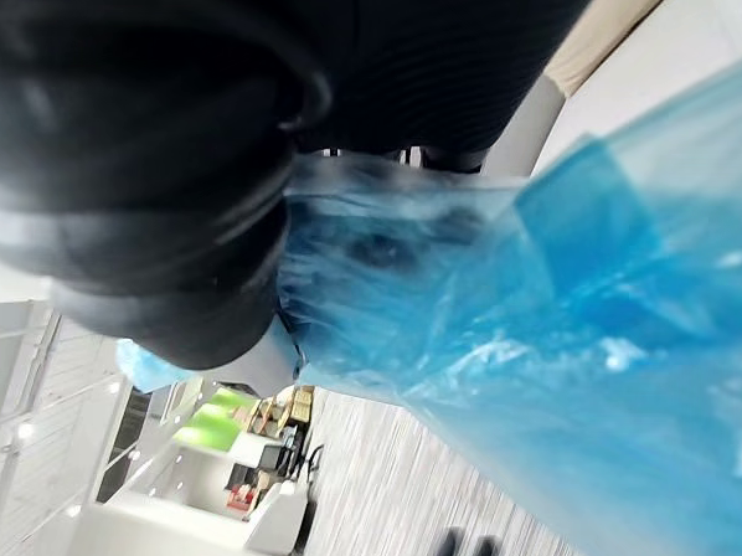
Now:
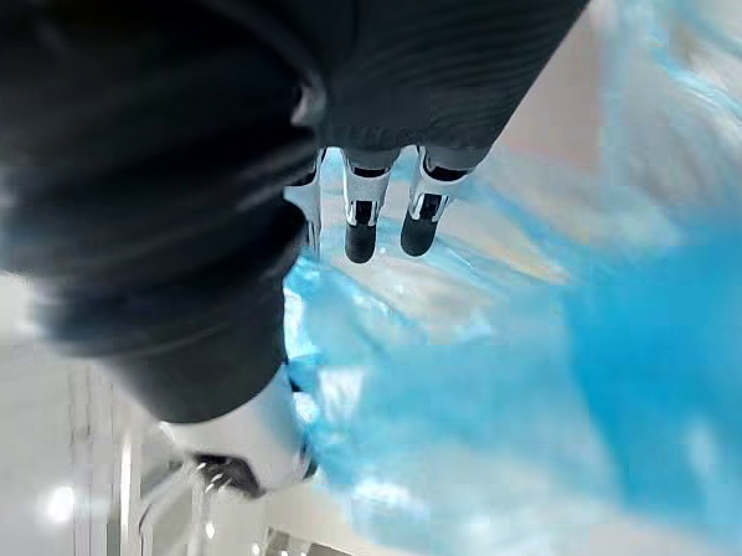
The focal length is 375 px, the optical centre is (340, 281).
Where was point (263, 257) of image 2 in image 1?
on the gripper
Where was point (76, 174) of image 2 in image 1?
on the gripper
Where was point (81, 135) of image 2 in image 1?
on the gripper
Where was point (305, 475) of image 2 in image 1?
moved
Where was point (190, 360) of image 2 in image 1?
on the gripper
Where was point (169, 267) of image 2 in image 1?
on the gripper
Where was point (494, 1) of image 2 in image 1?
on the gripper
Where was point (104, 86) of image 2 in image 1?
on the gripper
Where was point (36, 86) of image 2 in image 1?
on the gripper
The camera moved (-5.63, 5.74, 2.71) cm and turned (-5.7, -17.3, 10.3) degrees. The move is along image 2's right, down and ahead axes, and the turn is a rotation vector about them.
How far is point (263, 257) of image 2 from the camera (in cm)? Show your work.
Match in image 1: it moves with the camera, so can't triangulate
Estimated depth ≈ 6.6 cm
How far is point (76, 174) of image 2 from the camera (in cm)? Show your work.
Match in image 1: it moves with the camera, so can't triangulate
Estimated depth ≈ 4.4 cm
